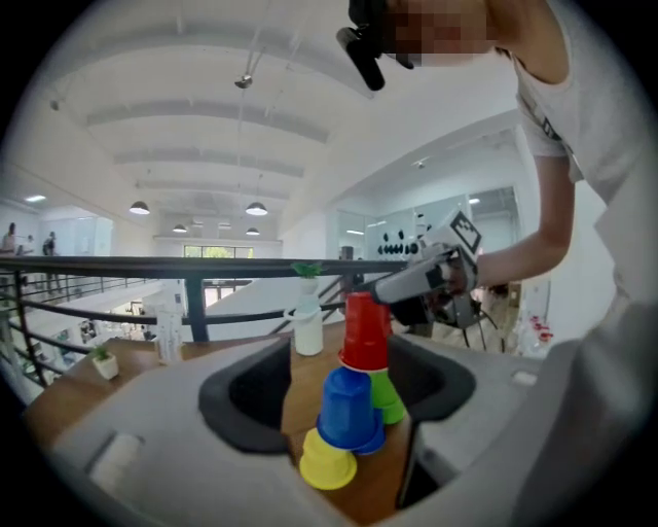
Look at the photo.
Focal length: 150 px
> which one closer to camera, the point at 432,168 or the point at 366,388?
The point at 366,388
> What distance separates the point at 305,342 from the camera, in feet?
1.3 feet
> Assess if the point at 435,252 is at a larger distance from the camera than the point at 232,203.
No
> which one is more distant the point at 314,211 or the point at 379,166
The point at 314,211
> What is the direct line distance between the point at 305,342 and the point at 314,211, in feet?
11.6 feet
